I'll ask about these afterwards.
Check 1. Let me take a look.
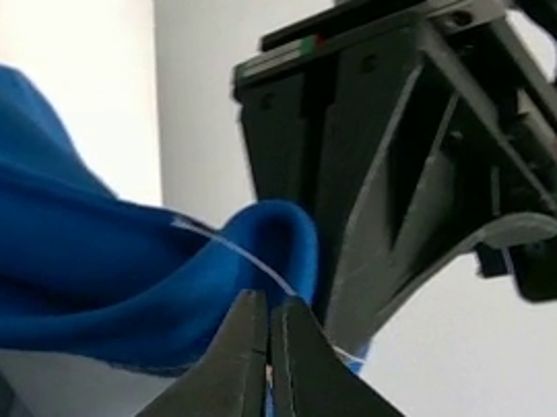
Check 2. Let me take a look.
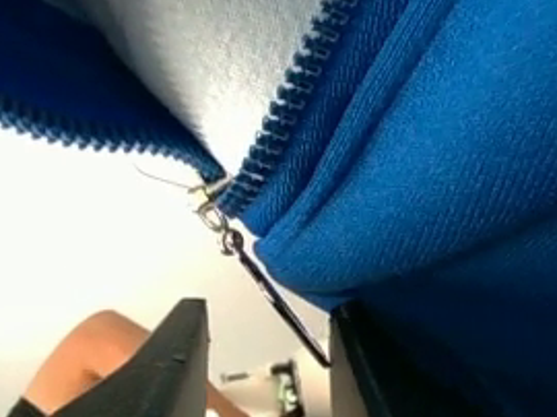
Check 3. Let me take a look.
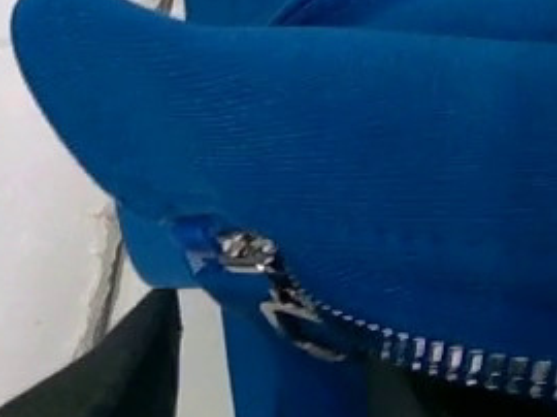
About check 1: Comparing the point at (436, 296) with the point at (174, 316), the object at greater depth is the point at (436, 296).
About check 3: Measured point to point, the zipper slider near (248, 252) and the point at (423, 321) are 0.040 m apart.
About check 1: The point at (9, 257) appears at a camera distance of 0.160 m.
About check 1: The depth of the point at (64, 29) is 0.656 m.
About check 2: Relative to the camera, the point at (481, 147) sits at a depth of 0.095 m.
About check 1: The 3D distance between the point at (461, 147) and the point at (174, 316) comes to 0.117 m.
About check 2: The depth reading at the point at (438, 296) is 0.119 m.
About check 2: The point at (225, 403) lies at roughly 1.038 m from the camera.
